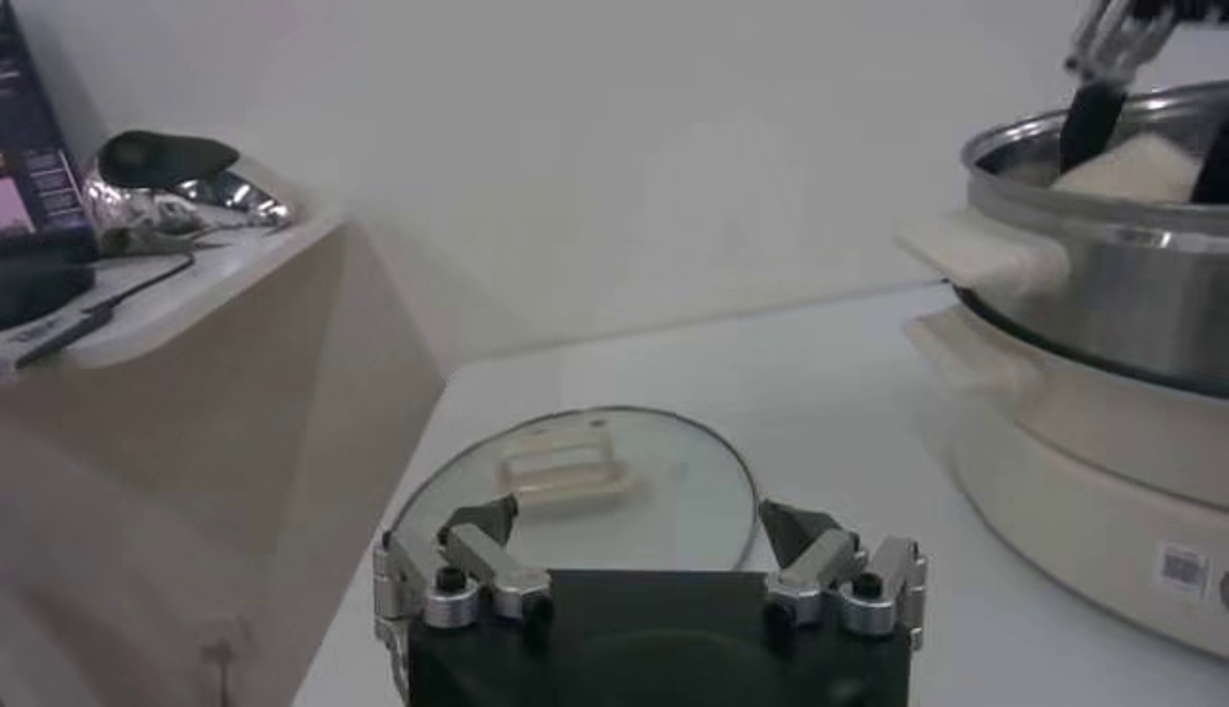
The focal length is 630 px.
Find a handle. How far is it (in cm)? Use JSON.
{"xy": [1005, 262], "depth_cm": 27.6}
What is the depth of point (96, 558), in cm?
90.7
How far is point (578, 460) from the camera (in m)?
0.462
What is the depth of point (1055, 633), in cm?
32.6
